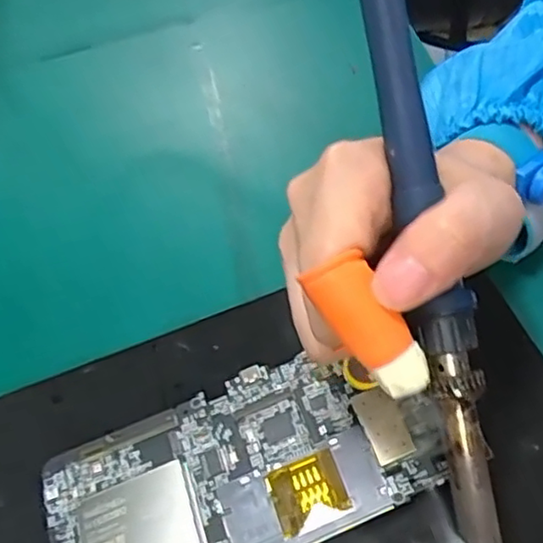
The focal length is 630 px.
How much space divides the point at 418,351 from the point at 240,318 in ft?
0.410

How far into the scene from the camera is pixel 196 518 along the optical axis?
0.759 ft

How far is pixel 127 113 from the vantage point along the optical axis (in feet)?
1.651

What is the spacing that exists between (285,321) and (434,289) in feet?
0.393

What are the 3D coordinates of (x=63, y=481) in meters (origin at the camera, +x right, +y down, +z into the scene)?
(-0.076, 0.079, 0.252)

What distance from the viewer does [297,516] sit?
8.66 inches

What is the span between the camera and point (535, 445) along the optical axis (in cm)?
22.3

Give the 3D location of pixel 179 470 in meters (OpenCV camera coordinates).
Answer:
(-0.033, 0.075, 0.244)

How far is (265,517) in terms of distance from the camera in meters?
0.221

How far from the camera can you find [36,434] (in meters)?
0.275

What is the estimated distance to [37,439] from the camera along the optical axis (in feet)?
0.897

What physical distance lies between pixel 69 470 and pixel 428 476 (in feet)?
0.444

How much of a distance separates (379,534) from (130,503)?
91mm

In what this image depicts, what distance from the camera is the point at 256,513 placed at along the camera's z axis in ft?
0.732

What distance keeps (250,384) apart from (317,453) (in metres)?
0.042

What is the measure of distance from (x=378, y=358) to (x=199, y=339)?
0.126 m

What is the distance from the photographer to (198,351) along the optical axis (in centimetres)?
28.3

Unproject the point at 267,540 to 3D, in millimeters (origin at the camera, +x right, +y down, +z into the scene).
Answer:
(-1, 91, 215)
